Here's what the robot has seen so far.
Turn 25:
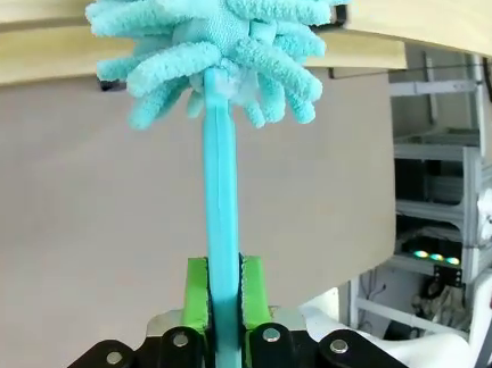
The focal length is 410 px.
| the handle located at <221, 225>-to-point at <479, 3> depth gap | 24.1 centimetres |
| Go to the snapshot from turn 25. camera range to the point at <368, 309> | 225.3 centimetres |
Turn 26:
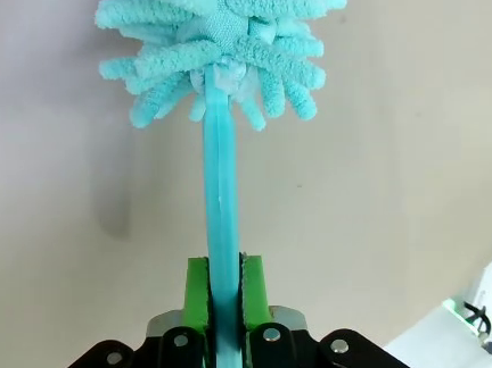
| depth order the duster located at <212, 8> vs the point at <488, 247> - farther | the point at <488, 247> |
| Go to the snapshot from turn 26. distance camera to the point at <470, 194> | 31.5 centimetres |
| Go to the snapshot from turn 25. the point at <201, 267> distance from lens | 13.7 centimetres |
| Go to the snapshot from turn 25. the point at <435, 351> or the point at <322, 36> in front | the point at <322, 36> |
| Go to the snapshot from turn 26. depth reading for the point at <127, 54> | 20.1 centimetres |
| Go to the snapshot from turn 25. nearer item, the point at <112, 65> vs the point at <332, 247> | the point at <112, 65> |
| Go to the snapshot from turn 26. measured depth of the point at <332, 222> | 27.2 centimetres |
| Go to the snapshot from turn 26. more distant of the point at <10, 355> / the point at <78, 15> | the point at <10, 355> |
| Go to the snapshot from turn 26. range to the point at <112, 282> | 23.1 centimetres |
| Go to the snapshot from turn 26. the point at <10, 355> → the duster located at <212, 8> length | 24.4 centimetres |
